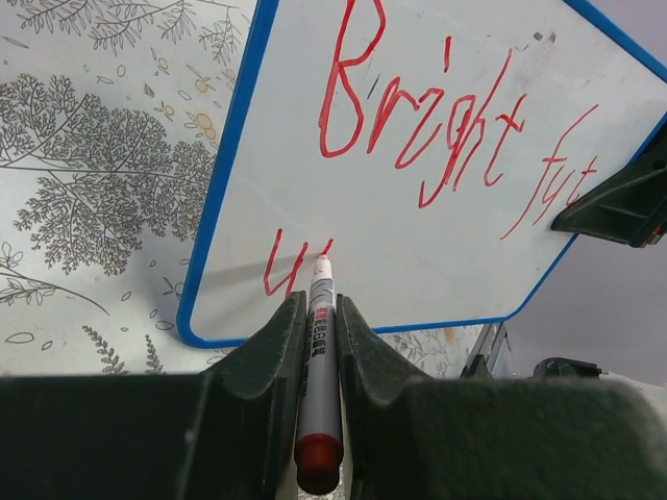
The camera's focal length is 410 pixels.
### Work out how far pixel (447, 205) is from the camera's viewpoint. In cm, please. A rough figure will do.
23 centimetres or so.

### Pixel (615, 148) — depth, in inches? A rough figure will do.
Depth: 11 inches.

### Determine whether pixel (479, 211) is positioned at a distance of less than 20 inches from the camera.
Yes

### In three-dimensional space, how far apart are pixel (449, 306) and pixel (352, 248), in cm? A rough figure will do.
Just about 12 centimetres.

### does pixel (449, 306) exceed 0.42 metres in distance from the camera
No

